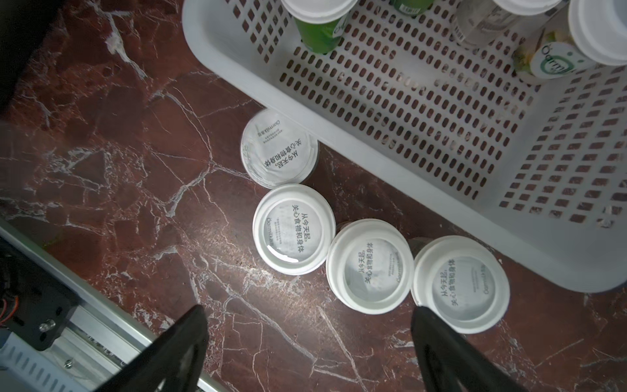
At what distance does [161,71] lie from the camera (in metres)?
0.27

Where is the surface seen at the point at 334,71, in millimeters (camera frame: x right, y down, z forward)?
(30, -130, 252)

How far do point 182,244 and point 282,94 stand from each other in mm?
213

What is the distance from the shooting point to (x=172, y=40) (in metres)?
0.26

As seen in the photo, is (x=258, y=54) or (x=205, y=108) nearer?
(x=258, y=54)

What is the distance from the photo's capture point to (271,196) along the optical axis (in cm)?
18.5

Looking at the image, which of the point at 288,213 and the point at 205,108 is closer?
the point at 288,213

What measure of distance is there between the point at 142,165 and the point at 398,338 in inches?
14.16

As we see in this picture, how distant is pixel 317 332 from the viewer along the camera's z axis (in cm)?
25.8

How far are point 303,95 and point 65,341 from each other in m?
0.40

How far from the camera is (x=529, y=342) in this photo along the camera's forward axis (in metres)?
0.25

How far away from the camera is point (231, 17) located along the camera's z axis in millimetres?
179

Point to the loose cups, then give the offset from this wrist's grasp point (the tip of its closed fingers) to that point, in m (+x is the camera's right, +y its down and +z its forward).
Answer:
[293, 229], offset (-0.013, -0.020, 0.097)

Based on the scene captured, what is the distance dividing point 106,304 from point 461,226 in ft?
1.26

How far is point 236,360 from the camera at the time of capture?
263 mm

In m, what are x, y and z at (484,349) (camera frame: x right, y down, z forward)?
(0.201, 0.166, 0.249)

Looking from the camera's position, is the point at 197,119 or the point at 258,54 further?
the point at 197,119

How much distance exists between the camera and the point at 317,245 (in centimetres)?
18.6
